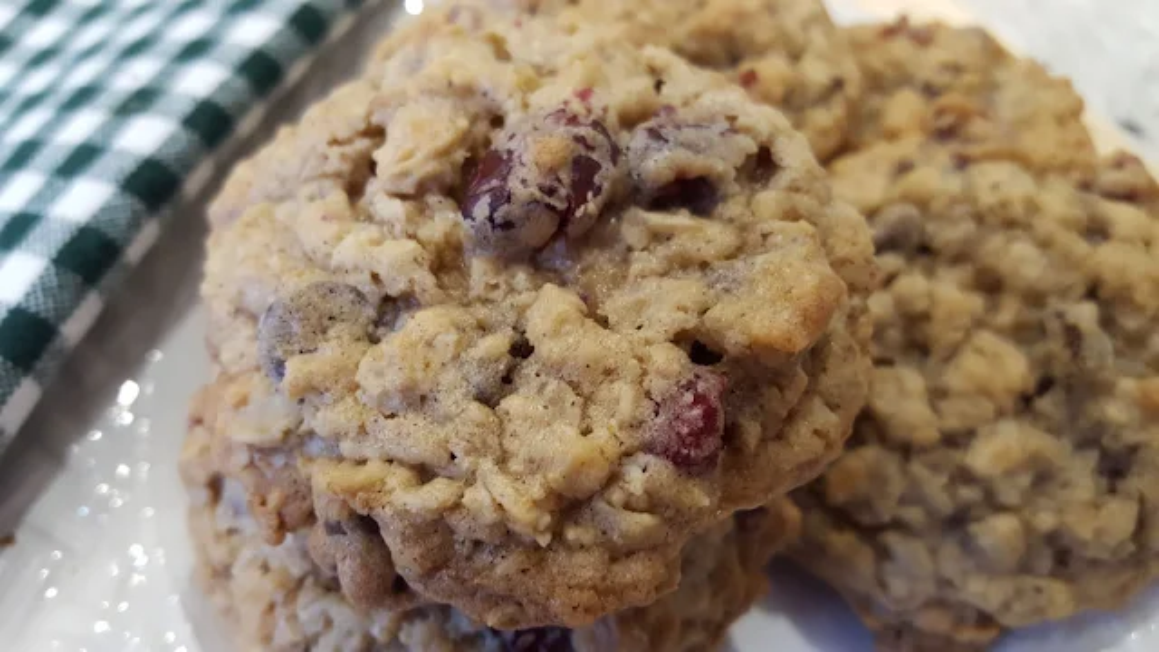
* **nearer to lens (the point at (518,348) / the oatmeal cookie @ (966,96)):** the point at (518,348)
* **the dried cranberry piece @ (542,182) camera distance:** 167 mm
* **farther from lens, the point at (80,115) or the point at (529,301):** the point at (80,115)
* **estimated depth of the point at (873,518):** 191 mm
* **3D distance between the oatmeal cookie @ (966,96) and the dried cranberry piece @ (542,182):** 74 mm
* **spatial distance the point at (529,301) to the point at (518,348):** 5 mm
